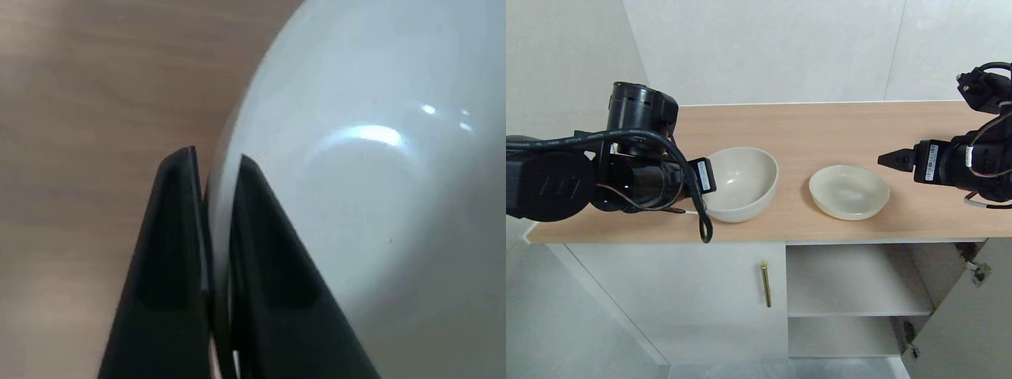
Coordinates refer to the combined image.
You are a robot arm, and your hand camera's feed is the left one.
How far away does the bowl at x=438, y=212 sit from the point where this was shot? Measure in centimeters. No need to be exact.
17 centimeters
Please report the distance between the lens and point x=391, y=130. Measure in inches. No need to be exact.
7 inches
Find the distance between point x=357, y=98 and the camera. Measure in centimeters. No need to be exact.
15 centimeters
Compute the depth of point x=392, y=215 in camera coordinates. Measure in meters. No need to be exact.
0.17 meters
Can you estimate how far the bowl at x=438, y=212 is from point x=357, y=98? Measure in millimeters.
51 millimeters
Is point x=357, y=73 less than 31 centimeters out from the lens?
yes
